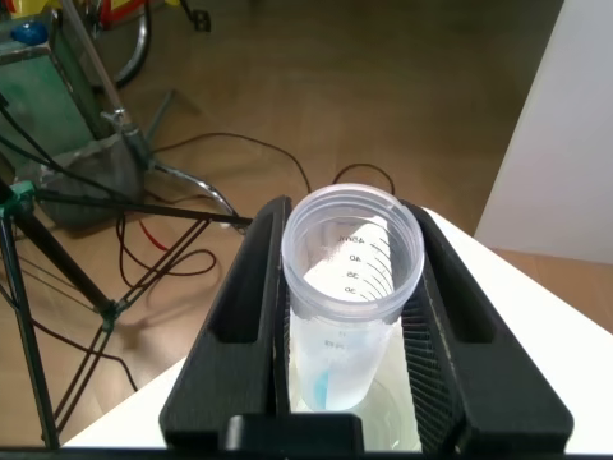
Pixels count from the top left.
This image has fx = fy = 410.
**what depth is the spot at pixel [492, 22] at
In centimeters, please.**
201.8 centimeters

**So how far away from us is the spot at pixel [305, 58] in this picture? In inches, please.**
78.1 inches

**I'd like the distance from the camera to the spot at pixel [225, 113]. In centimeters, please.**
176.6 centimeters

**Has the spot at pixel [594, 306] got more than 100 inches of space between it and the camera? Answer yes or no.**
no

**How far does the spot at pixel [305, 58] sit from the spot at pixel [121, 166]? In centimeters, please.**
110.6 centimeters

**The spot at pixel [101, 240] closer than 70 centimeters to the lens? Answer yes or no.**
no

